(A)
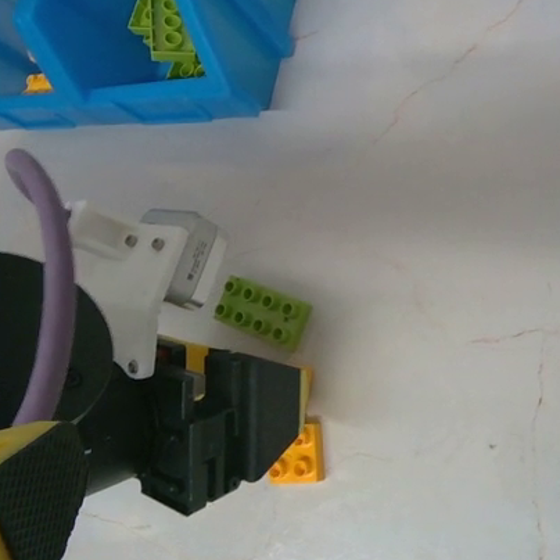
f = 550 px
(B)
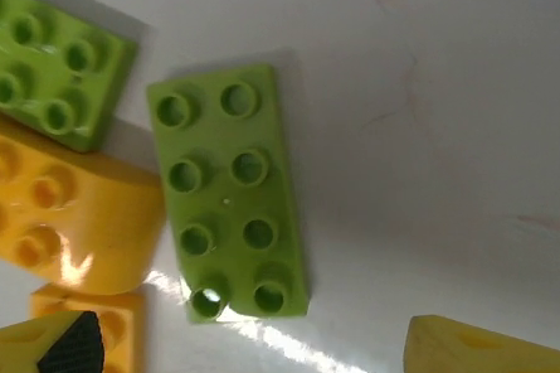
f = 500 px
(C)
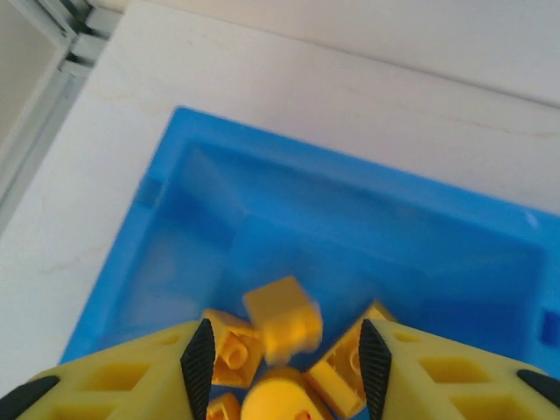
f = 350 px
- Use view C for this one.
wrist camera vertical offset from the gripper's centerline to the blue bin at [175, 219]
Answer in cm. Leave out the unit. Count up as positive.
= +0.7
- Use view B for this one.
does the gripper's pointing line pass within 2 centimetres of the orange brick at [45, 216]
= no
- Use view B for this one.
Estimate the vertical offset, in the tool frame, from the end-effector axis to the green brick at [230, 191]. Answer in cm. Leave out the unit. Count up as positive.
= +1.0
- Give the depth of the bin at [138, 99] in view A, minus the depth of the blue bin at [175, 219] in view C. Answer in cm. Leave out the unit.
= 23.9
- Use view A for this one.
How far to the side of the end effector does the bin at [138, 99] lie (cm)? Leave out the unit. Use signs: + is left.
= +14.8
